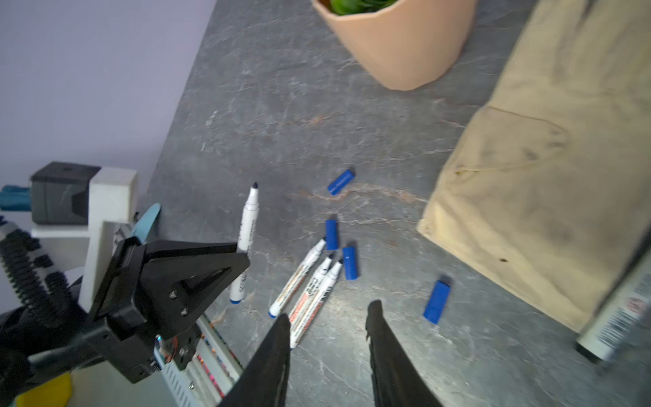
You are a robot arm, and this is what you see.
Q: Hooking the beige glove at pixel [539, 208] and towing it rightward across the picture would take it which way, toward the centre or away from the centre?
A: Away from the centre.
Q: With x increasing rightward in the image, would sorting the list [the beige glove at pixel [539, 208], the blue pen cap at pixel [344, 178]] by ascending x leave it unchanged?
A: No.
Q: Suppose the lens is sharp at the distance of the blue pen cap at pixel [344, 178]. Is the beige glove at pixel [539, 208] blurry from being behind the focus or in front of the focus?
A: In front of the focus.
